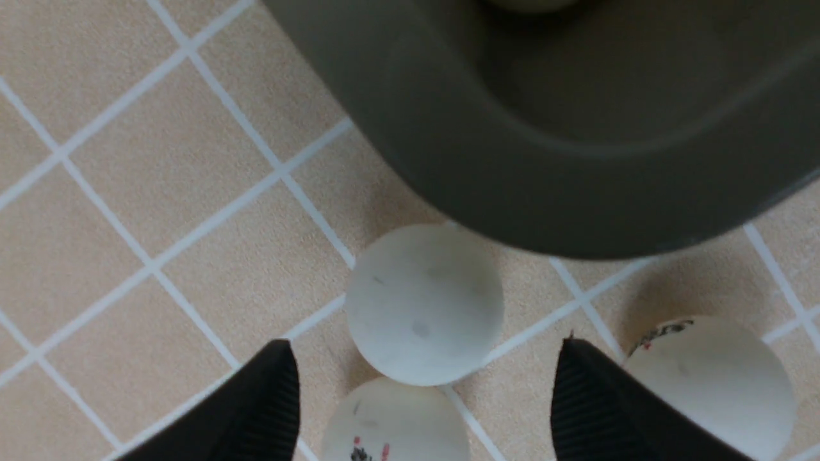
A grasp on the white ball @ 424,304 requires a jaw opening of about 0.037 meters.
